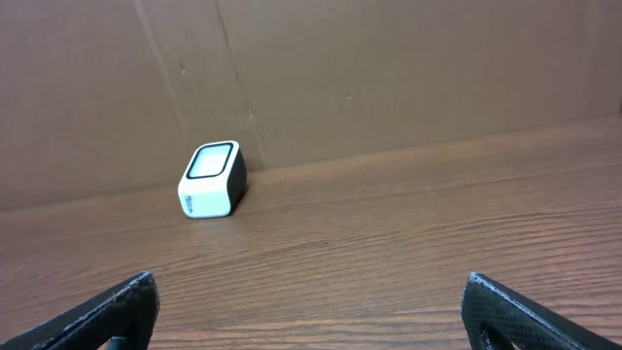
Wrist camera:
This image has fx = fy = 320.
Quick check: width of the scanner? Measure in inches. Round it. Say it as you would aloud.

Five inches.

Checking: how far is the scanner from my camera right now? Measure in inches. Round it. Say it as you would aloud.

Twenty inches.

